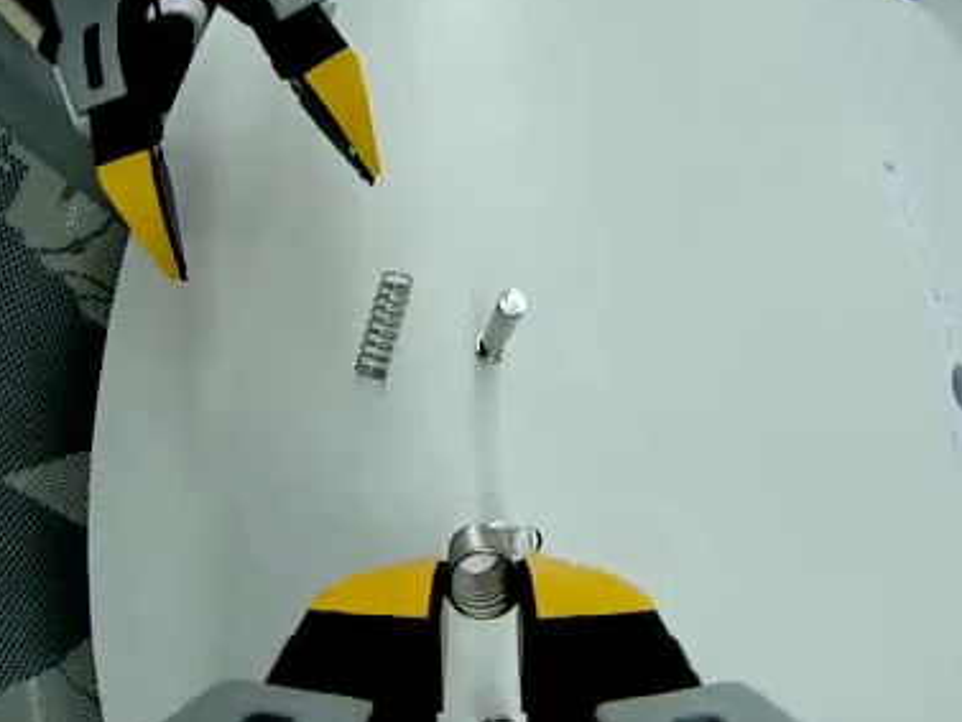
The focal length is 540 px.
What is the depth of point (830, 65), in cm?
43.4
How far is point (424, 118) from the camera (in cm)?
31.8
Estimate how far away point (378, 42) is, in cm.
34.3
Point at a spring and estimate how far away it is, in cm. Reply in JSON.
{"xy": [381, 332], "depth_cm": 25.8}
